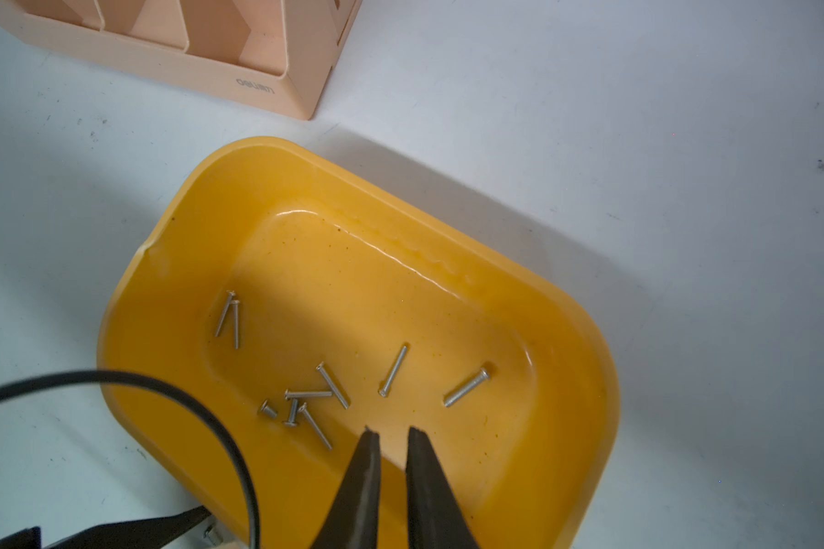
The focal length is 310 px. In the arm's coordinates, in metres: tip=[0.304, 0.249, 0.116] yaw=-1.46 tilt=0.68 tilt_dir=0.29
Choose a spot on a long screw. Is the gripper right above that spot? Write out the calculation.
Long screw: at (392, 374)
Going straight down, the gripper lands at: (409, 392)
Offset right in the picture ≈ -0.011 m
Offset up in the picture ≈ 0.011 m
Picture right, in the arm's axes = (cos(yaw), sin(yaw)) = (cos(-1.46), sin(-1.46)) = (0.111, -0.994)
Picture up, in the arm's axes = (-sin(yaw), cos(yaw)) = (0.994, 0.111)
Move = offset right * picture right + offset up * picture up = -0.011 * (0.111, -0.994) + 0.011 * (0.994, 0.111) = (0.010, 0.012) m
Goal = tip + move = (0.304, 0.249) + (0.010, 0.012) = (0.314, 0.261) m
Distance to move = sqrt(0.010^2 + 0.012^2) = 0.016 m
Lined up (within 0.02 m)? 0.016 < 0.02, so yes
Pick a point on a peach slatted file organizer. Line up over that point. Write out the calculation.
Peach slatted file organizer: at (254, 52)
Going straight down, the gripper lands at: (409, 392)
Offset right in the picture ≈ -0.130 m
Offset up in the picture ≈ 0.254 m
Picture right, in the arm's axes = (cos(yaw), sin(yaw)) = (cos(-1.46), sin(-1.46)) = (0.111, -0.994)
Picture up, in the arm's axes = (-sin(yaw), cos(yaw)) = (0.994, 0.111)
Move = offset right * picture right + offset up * picture up = -0.130 * (0.111, -0.994) + 0.254 * (0.994, 0.111) = (0.238, 0.157) m
Goal = tip + move = (0.304, 0.249) + (0.238, 0.157) = (0.542, 0.406) m
Distance to move = sqrt(0.238^2 + 0.157^2) = 0.285 m
Lined up to begin with (within 0.02 m)? 0.285 >= 0.02, so no
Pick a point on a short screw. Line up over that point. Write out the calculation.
Short screw: at (453, 397)
Going straight down, the gripper lands at: (409, 392)
Offset right in the picture ≈ 0.028 m
Offset up in the picture ≈ -0.001 m
Picture right, in the arm's axes = (cos(yaw), sin(yaw)) = (cos(-1.46), sin(-1.46)) = (0.111, -0.994)
Picture up, in the arm's axes = (-sin(yaw), cos(yaw)) = (0.994, 0.111)
Move = offset right * picture right + offset up * picture up = 0.028 * (0.111, -0.994) + (-0.001) * (0.994, 0.111) = (0.002, -0.028) m
Goal = tip + move = (0.304, 0.249) + (0.002, -0.028) = (0.306, 0.221) m
Distance to move = sqrt(0.002^2 + (-0.028)^2) = 0.028 m
Lined up to begin with (within 0.02 m)? 0.028 >= 0.02, so no
